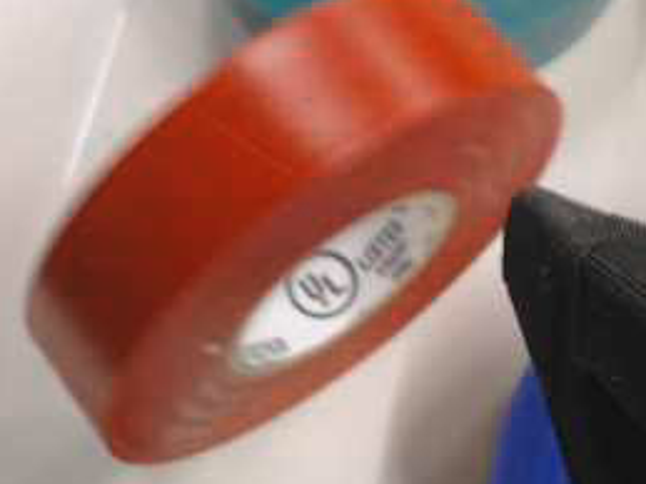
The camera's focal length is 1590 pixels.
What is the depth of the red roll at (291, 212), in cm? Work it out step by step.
Physical span ≈ 6.1 cm
Endpoints: (78, 401), (496, 33)
Apparent span = √((496 - 78)² + (401 - 33)²) = 557 px
Depth = focal length · physical span / apparent span = 1590 · 6.1 / 557 = 17.4 cm
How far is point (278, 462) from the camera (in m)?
0.24
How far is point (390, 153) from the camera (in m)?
0.16
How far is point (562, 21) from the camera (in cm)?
23.7
